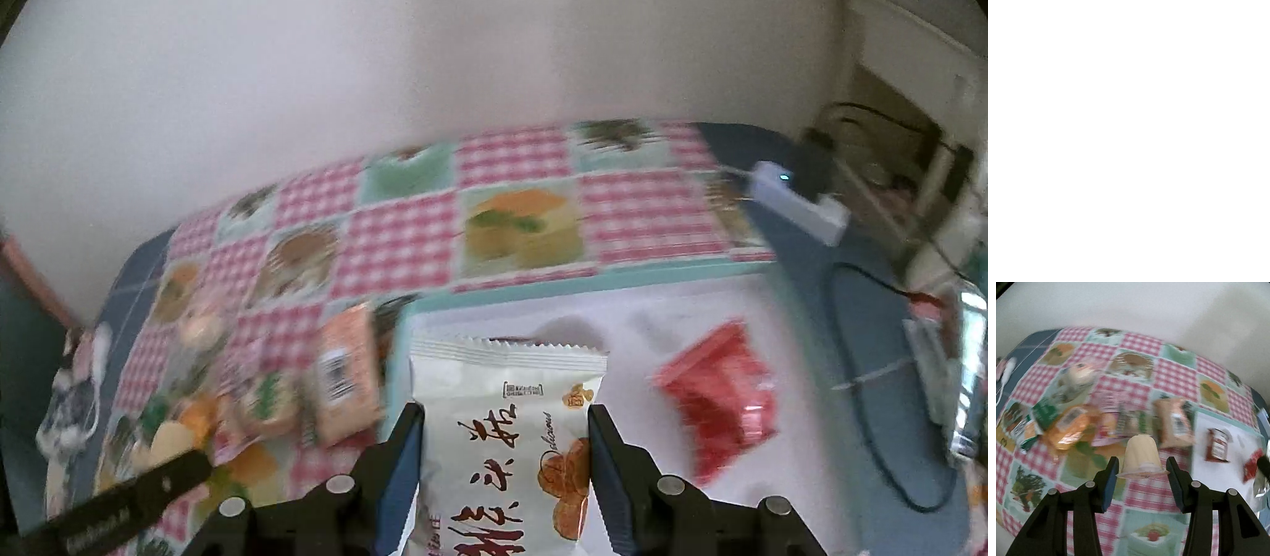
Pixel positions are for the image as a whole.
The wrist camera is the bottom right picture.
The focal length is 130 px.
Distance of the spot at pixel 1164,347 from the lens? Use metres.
0.355 m
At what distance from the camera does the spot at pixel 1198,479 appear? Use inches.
8.0 in
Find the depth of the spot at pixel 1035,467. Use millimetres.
178 mm
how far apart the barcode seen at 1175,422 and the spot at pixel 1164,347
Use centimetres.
27.5 cm
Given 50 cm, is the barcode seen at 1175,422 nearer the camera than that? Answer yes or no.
yes
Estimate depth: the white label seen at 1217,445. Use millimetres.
214 mm
